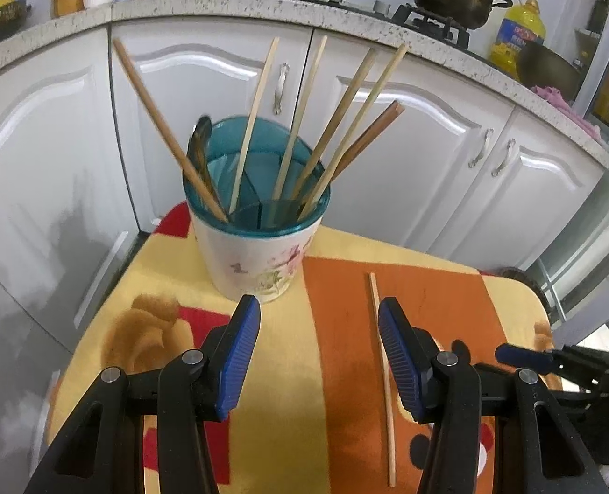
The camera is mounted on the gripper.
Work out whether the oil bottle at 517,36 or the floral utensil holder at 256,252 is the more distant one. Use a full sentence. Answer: In terms of distance to the camera, between the oil bottle at 517,36 and the floral utensil holder at 256,252 the larger belongs to the oil bottle.
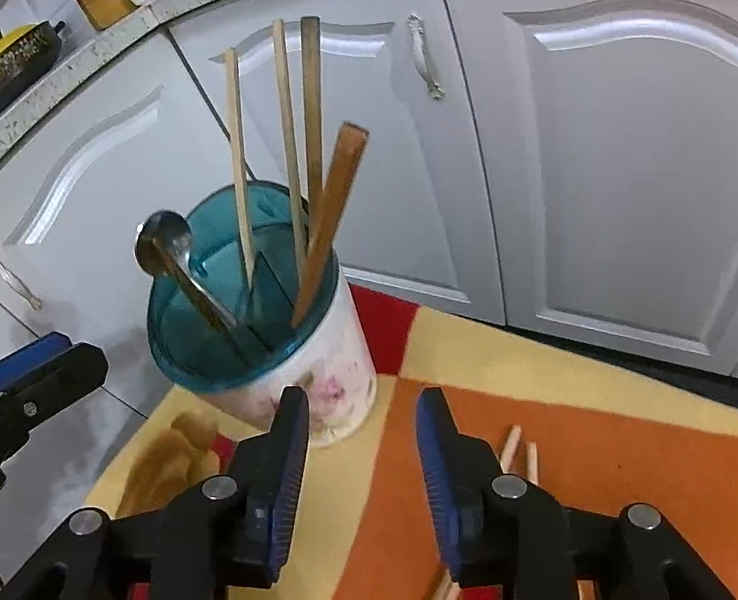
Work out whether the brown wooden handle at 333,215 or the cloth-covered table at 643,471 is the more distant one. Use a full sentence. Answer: In terms of distance to the camera, between the brown wooden handle at 333,215 and the cloth-covered table at 643,471 the larger belongs to the cloth-covered table.
